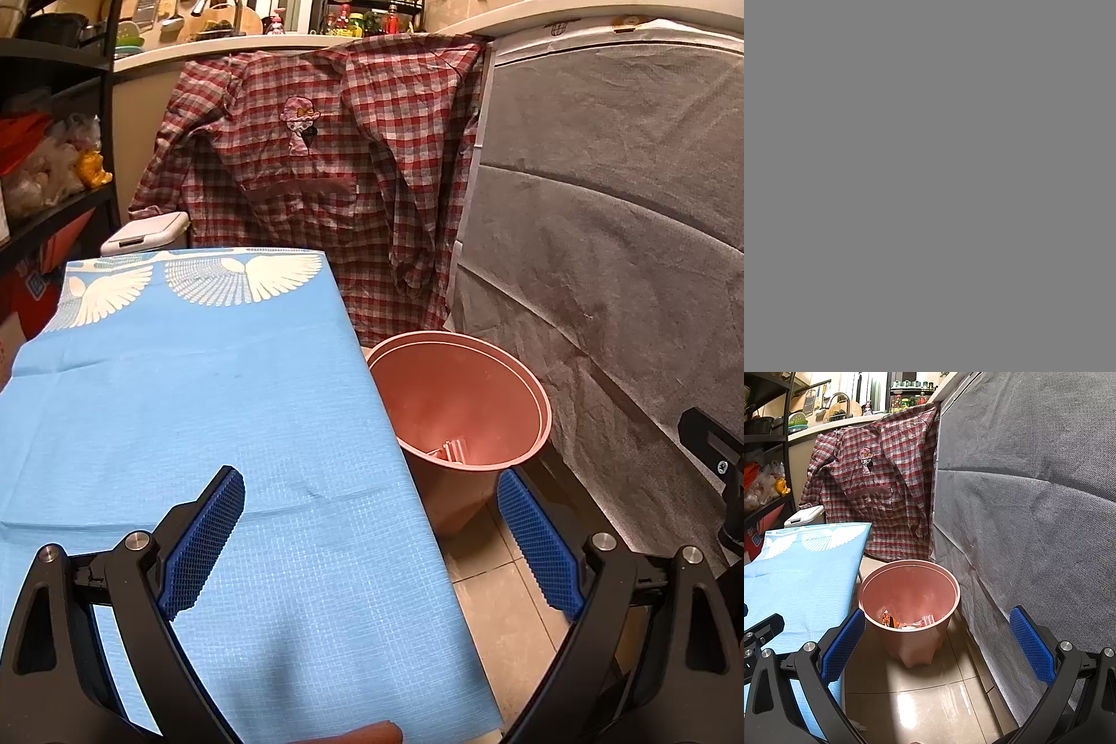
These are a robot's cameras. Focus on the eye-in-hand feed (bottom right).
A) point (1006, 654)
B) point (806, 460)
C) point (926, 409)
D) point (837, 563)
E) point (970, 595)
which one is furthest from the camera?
point (806, 460)

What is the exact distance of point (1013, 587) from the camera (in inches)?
8.36

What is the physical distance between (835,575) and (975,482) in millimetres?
360

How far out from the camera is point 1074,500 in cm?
10.6

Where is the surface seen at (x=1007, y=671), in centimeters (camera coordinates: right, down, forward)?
(12.1, 18.0, 22.2)

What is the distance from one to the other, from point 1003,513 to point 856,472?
2.770 ft

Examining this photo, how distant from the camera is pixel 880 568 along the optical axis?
19.36 inches

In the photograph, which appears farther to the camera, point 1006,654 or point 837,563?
point 837,563

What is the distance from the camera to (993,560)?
0.265 meters

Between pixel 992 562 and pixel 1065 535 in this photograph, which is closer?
pixel 1065 535

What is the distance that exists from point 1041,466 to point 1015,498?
2.27 inches

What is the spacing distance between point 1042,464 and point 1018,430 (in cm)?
6.1

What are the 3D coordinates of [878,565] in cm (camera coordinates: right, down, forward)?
(-29.1, 4.3, 98.5)

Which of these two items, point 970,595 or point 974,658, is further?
point 974,658

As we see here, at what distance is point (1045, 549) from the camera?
152mm

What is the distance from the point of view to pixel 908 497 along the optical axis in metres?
0.681

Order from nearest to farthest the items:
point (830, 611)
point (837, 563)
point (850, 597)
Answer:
1. point (830, 611)
2. point (850, 597)
3. point (837, 563)

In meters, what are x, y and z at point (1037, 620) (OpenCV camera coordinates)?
(0.120, 0.070, 0.167)

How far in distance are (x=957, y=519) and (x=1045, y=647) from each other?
1.275 ft

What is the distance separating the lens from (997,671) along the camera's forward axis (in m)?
0.251

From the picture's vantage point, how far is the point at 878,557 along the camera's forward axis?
100.8 centimetres

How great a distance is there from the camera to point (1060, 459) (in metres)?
0.109

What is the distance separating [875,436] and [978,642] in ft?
2.936
